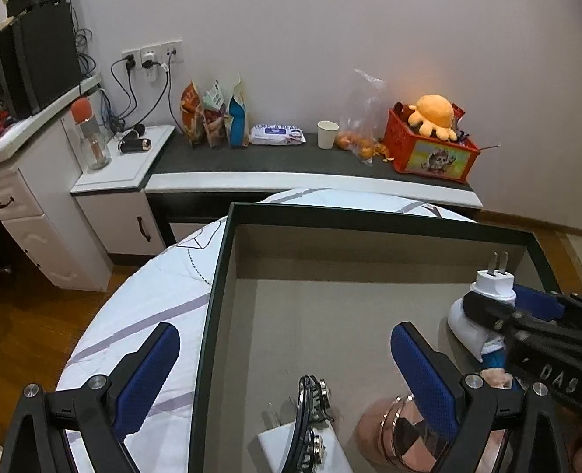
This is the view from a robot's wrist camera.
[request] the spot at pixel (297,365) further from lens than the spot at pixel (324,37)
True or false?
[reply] False
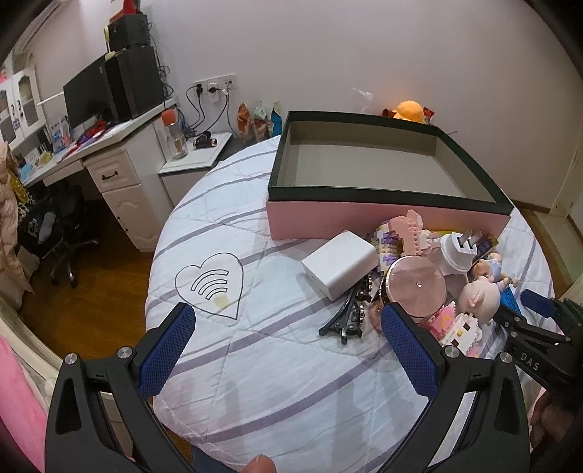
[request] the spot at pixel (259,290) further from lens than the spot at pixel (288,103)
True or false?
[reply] False
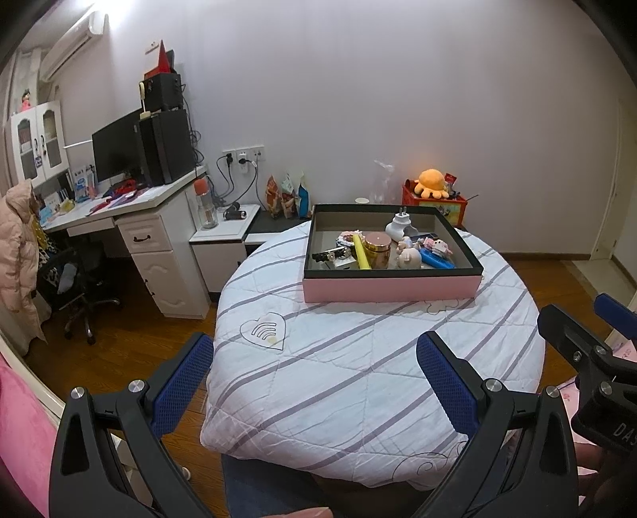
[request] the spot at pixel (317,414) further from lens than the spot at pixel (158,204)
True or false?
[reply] False
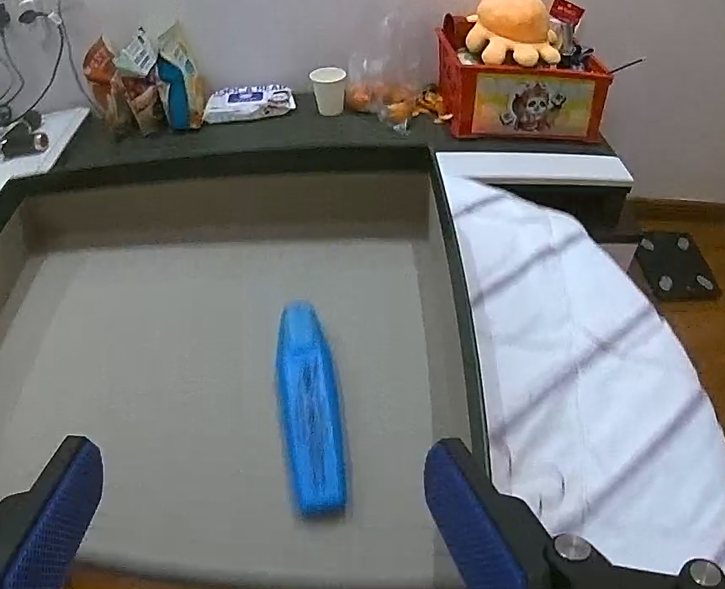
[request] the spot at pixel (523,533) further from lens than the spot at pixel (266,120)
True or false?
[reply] False
